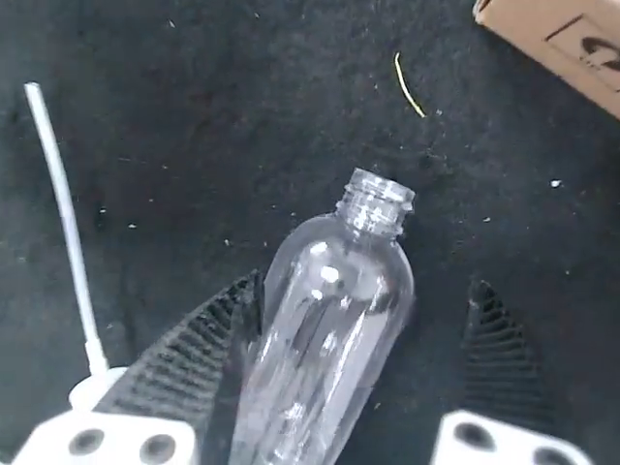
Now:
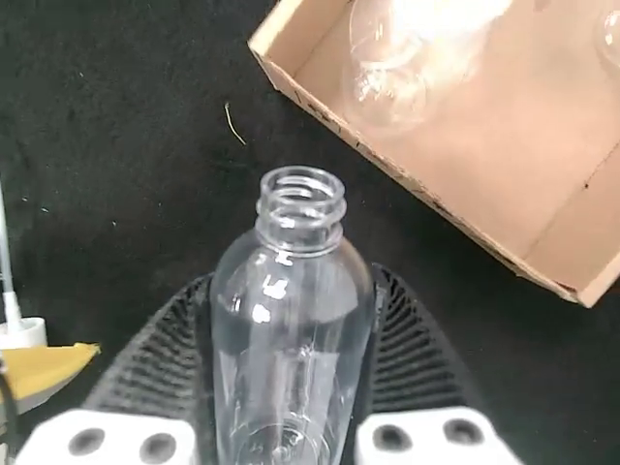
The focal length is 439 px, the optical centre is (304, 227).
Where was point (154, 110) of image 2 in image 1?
[280, 74]
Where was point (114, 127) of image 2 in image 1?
[222, 103]
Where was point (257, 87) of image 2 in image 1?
[445, 23]
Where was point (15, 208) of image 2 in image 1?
[93, 226]
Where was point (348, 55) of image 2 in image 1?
out of view
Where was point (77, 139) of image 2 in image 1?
[171, 124]
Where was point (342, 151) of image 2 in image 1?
[592, 119]
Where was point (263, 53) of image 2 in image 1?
out of view
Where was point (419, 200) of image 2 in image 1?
out of view
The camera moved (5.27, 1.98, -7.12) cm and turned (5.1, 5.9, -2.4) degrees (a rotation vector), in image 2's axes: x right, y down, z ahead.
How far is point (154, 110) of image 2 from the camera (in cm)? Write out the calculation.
Match in image 1: (280, 74)
Lens distortion: small
Without the rotation = (280, 74) rotated by (-5.1, -5.9, 2.4) degrees = (241, 114)
Disparity in x = 241 − 154 = 87 px
Pixels from centre = 241 − 304 = -63 px
Depth = (focal length × move right − pixels from centre × move ahead) ÷ disparity = (439 × 5.27 − (-63) × (-7.12)) ÷ 87 = (2313.53 − 448.56) ÷ 87 = 1864.97 ÷ 87 = 21.4 cm
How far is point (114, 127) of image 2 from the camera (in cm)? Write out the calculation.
Match in image 1: (222, 103)
Lens distortion: small
Without the rotation = (222, 103) rotated by (-5.1, -5.9, 2.4) degrees = (181, 138)
Disparity in x = 181 − 114 = 67 px
Pixels from centre = 181 − 304 = -123 px
Depth = (focal length × move right − pixels from centre × move ahead) ÷ disparity = (439 × 5.27 − (-123) × (-7.12)) ÷ 67 = (2313.53 − 875.76) ÷ 67 = 1437.77 ÷ 67 = 21.5 cm
